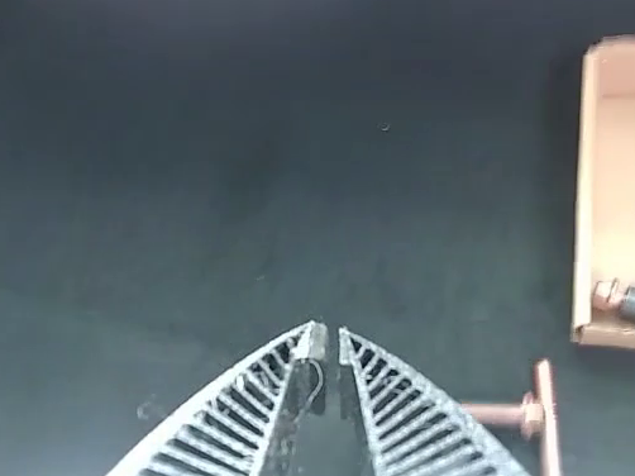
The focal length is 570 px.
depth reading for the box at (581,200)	27.8 centimetres.
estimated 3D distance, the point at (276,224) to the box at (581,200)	19.0 centimetres.
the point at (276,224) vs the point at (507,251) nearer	The point at (507,251).
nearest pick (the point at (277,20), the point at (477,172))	The point at (477,172).
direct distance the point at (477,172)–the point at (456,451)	27.5 centimetres.
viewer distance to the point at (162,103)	46.4 centimetres.
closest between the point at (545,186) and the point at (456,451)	The point at (456,451).
